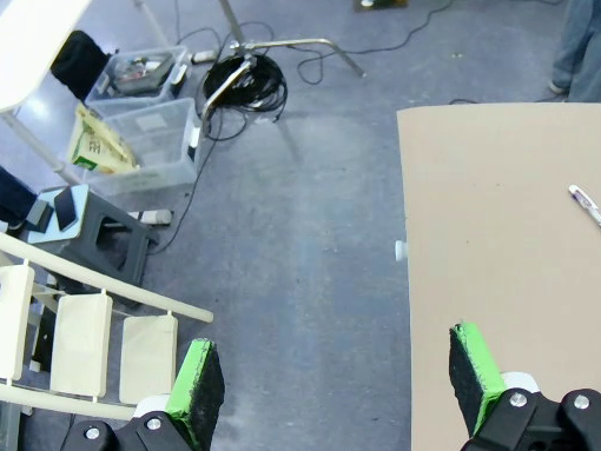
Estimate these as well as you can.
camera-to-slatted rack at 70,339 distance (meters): 1.2
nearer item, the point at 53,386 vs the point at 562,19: point at 53,386
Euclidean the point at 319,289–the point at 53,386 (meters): 1.0
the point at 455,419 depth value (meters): 0.4
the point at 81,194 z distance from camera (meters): 1.3
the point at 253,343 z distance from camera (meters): 1.5
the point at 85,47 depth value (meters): 1.9
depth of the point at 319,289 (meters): 1.5
